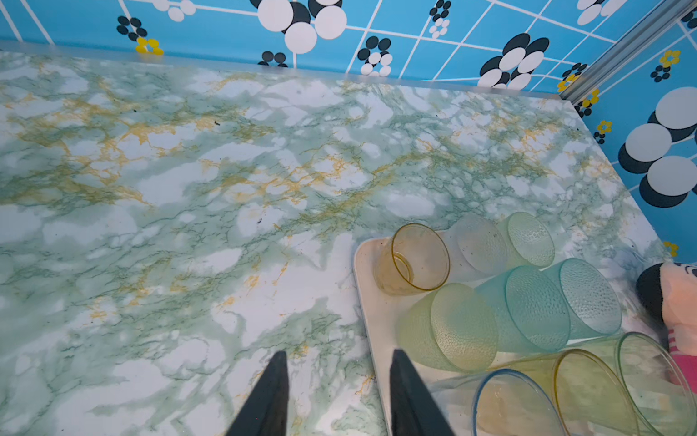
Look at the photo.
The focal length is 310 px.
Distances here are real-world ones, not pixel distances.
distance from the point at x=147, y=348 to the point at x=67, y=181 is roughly 0.204 m
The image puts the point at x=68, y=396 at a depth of 0.276 m.
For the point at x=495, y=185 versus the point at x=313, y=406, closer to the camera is the point at x=313, y=406.
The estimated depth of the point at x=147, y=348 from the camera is 0.307 m.
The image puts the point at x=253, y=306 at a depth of 0.353 m.
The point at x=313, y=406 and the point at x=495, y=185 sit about 0.442 m from each other.
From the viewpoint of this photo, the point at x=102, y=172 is 0.353 m away.
